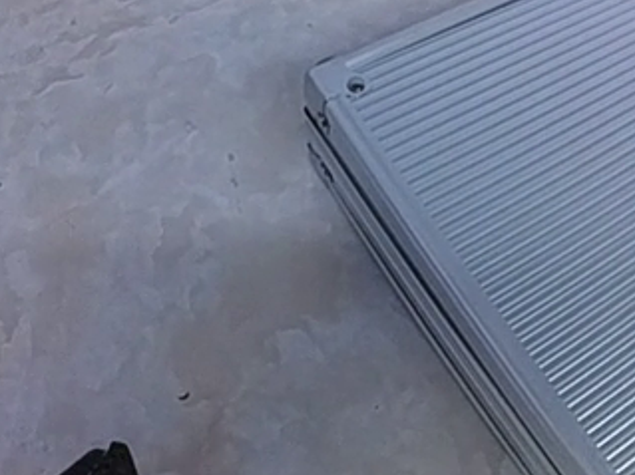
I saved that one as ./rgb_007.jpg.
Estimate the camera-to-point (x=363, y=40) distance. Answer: Its depth is about 0.339 m.
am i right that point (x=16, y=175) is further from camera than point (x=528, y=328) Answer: yes
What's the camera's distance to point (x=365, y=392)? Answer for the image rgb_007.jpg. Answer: Estimated at 0.263 m.
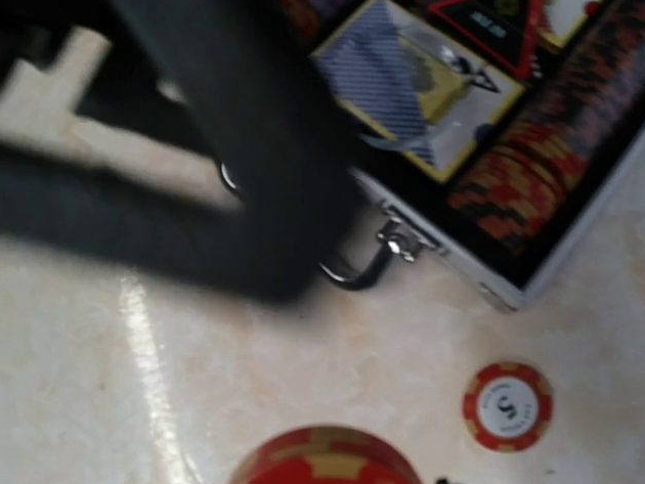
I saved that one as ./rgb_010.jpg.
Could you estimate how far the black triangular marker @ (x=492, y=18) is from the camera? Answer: About 0.239 m.
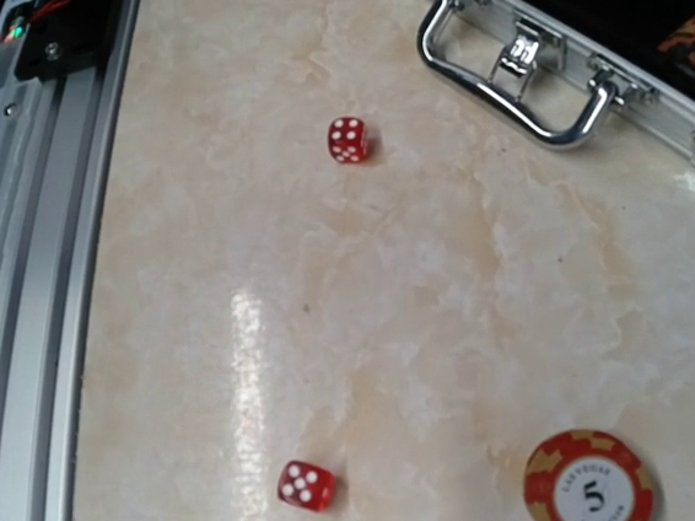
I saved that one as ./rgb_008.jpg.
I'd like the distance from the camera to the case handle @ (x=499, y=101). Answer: About 0.277 m from the camera.
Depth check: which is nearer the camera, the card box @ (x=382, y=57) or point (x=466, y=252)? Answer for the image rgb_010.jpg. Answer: It's point (x=466, y=252).
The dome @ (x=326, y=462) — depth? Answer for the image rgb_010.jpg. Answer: About 0.080 m.
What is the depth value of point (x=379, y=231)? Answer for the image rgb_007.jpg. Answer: The camera is 0.252 m from point (x=379, y=231).
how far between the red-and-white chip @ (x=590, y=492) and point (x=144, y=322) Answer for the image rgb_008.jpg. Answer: Straight line: 0.198 m.
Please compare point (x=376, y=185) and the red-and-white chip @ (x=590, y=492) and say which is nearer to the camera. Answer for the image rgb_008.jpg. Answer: The red-and-white chip @ (x=590, y=492), it seems.
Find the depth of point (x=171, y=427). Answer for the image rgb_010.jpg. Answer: That's 0.234 m.
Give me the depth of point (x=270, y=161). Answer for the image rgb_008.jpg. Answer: Around 0.303 m.
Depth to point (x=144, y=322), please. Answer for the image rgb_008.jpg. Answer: It's about 0.276 m away.
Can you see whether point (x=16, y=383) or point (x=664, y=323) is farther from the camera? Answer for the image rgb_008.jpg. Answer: Point (x=16, y=383) is further away.
